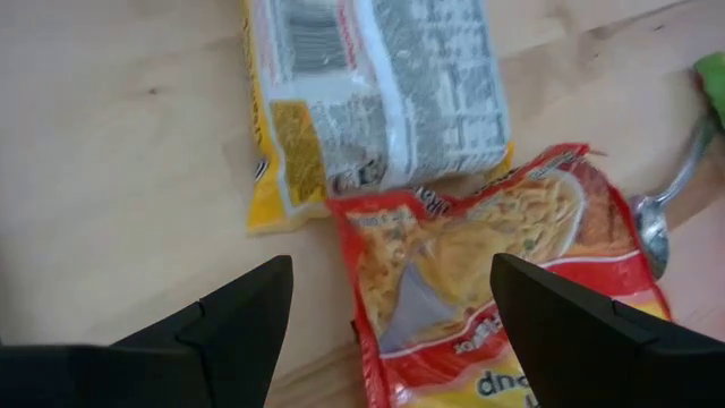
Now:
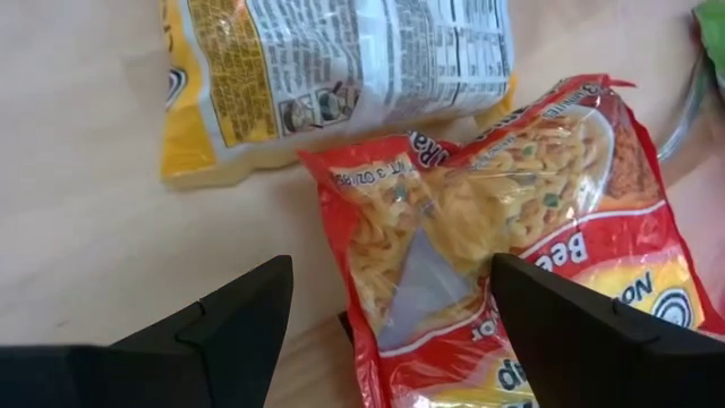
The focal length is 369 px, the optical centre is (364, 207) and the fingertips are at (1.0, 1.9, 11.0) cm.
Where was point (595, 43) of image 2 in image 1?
[596, 102]
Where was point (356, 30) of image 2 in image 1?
[384, 123]
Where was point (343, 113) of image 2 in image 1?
[375, 180]
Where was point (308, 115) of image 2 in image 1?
[350, 182]
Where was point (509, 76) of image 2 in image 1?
[505, 144]
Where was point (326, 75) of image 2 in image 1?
[363, 156]
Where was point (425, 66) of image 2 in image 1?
[434, 145]
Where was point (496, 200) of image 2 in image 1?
[484, 244]
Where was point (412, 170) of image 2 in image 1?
[411, 218]
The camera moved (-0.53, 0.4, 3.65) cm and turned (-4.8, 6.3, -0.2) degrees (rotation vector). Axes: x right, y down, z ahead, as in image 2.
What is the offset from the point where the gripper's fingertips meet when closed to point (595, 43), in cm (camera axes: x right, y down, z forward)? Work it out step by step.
Same point in image 1: (596, 102)
Lens distortion: small
Without the rotation = (596, 102) rotated by (4.8, -6.3, 0.2) degrees = (548, 76)
Shift in x = 548 − 595 = -47 px
Pixels from centre = 548 − 364 = 184 px
Depth = (focal length × move right − pixels from centre × move ahead) / shift = (369 × (-0.53) − 184 × 3.65) / (-47) = (-195.57 − 671.6) / (-47) = -867.17 / (-47) = 18.5 cm
Right of the camera ≈ 11.7 cm
Down from the camera ≈ -8.4 cm
Offset = (right, down, depth) − fingertips = (11.7, -8.4, 18.5) − (1.0, 1.9, 11.0) = (10.7, -10.3, 7.5) cm
Is that point where the fingertips would close? no
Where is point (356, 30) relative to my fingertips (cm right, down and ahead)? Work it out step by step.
Same point in image 1: (384, 123)
Lens distortion: small
Without the rotation = (384, 123) rotated by (4.8, -6.3, 0.2) degrees = (344, 90)
Shift in y = 90 − 30 = 60 px
Pixels from centre = 90 − 207 = -117 px
Depth = (focal length × move down − pixels from centre × move ahead) / shift = (369 × 0.4 − (-117) × 3.65) / 60 = (147.6 − (-427.05)) / 60 = 574.65 / 60 = 9.6 cm
Right of the camera = (x − centre x) × depth / focal length = (356 − 364) × 9.6 / 369 = -0.2 cm
Down from the camera = (y − centre y) × depth / focal length = (30 − 207) × 9.6 / 369 = -4.6 cm
Offset = (right, down, depth) − fingertips = (-0.2, -4.6, 9.6) − (1.0, 1.9, 11.0) = (-1.2, -6.5, -1.4) cm
Is that point where the fingertips would close? no
